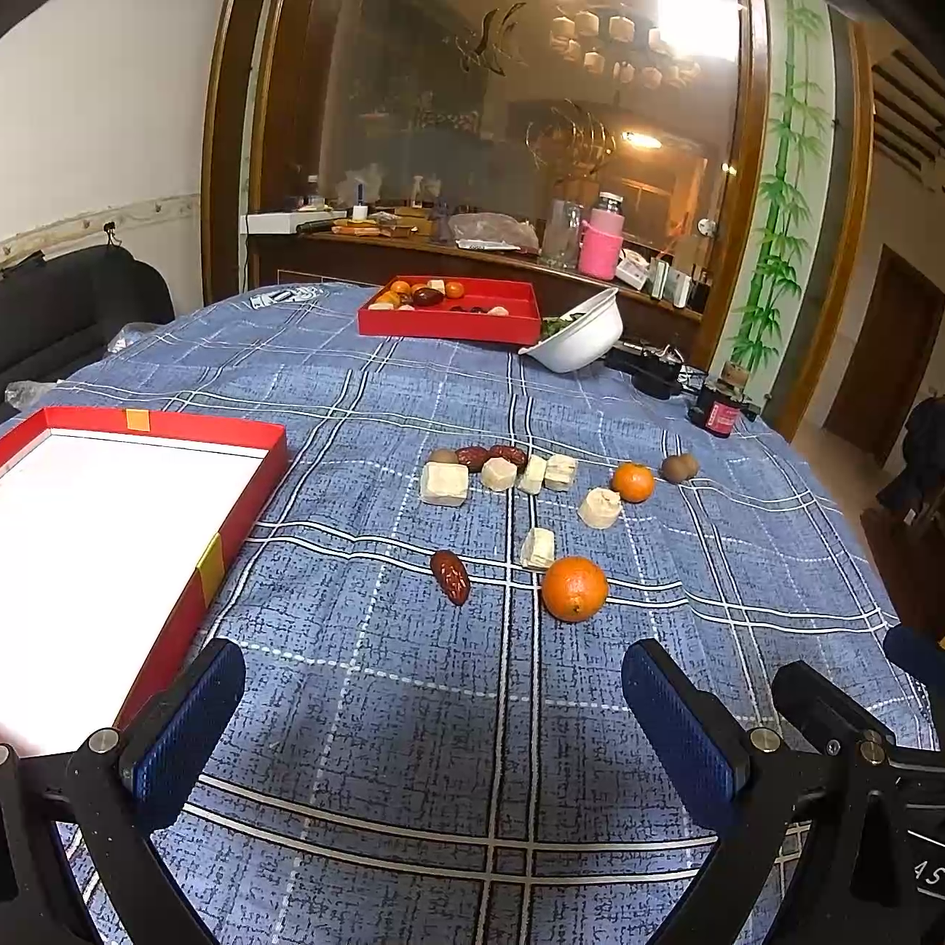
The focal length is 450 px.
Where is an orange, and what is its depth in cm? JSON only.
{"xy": [575, 589], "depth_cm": 21.1}
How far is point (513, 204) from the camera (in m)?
0.884
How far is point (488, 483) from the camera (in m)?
0.312
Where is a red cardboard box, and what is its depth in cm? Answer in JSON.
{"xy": [250, 494], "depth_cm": 24.6}
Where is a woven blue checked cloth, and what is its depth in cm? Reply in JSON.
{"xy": [395, 698], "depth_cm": 18.3}
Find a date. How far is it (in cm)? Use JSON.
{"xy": [450, 576], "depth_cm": 23.1}
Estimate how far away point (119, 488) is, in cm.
25.9
